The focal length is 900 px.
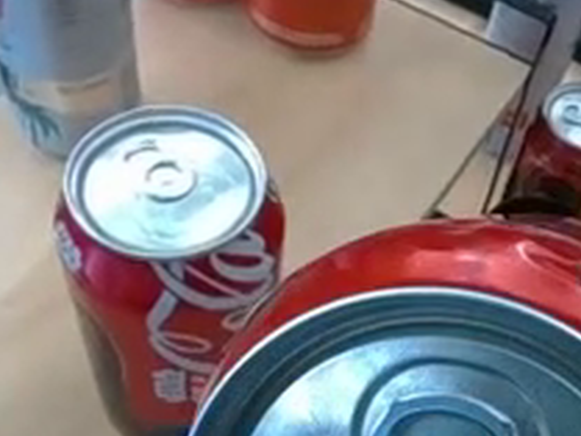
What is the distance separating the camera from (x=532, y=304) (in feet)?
0.269

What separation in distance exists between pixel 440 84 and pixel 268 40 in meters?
0.089

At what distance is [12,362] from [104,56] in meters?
0.128

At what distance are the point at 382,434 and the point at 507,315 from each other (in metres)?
0.017

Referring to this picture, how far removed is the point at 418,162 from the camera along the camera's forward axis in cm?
42.3

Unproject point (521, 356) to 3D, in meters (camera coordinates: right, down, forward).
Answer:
(0.022, 0.013, 0.082)

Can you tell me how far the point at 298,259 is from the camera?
1.243 feet

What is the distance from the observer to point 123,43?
388mm

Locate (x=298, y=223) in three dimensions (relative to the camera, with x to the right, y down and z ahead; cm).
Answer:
(0.5, 0.3, 39.2)

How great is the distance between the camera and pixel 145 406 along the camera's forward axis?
29.2 cm

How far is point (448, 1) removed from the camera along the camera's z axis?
728 millimetres

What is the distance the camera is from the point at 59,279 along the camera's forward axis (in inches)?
14.51

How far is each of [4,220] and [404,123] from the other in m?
0.186

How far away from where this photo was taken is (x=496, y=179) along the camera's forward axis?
57.5 centimetres

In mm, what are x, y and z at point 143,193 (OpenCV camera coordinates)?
(-39, -6, 251)

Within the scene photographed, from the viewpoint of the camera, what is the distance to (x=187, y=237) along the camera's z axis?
0.792ft
